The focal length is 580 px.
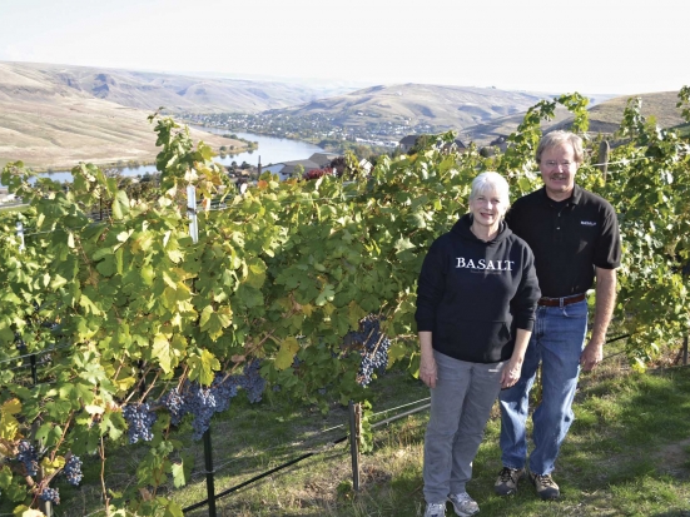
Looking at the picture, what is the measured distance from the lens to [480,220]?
287cm

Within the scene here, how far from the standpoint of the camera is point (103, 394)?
2668 millimetres

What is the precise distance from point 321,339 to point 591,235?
1.63 m

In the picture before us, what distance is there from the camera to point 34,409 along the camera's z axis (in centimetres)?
251

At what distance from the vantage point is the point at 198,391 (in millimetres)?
3066

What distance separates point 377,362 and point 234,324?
1068 mm

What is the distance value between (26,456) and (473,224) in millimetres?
2568

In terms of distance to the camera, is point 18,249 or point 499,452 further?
point 18,249

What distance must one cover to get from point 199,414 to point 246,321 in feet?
1.93

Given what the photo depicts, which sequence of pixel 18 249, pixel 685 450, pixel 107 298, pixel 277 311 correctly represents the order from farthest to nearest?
pixel 18 249
pixel 685 450
pixel 277 311
pixel 107 298

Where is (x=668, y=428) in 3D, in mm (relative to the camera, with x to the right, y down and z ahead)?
(2573, 1357, 4608)

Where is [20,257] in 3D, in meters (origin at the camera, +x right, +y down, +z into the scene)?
(-2.80, -0.01, 4.96)

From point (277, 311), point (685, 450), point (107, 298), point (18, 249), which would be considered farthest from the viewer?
point (18, 249)

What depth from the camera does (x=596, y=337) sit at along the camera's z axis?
337 centimetres

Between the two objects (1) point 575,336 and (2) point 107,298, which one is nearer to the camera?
(2) point 107,298

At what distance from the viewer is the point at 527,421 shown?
4.75 metres

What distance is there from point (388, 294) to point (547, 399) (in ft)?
3.80

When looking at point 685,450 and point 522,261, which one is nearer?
point 522,261

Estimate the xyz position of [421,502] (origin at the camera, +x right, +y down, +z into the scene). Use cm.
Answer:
(49, 156, 369)

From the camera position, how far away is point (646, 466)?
4.02m

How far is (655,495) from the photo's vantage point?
12.1 ft

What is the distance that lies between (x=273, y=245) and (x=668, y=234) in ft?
16.0

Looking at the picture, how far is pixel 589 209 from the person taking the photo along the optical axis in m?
3.18
